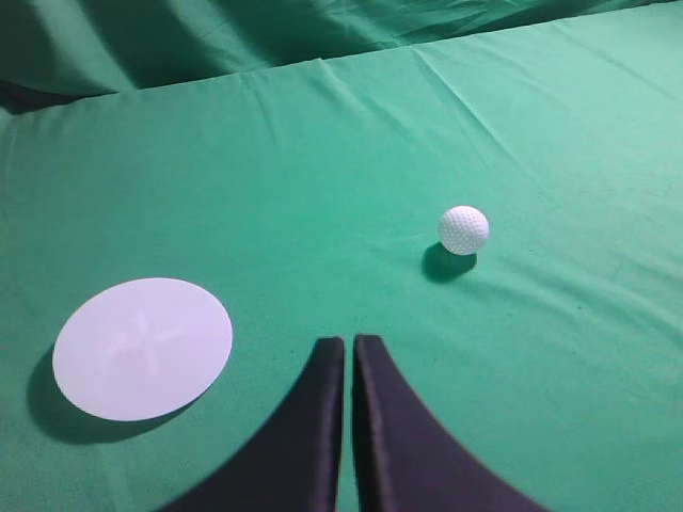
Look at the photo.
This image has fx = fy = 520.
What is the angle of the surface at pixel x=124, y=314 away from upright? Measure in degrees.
79
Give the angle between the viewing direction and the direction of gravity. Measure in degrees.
44
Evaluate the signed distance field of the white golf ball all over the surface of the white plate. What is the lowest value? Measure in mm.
175
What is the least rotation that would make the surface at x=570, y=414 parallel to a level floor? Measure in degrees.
0
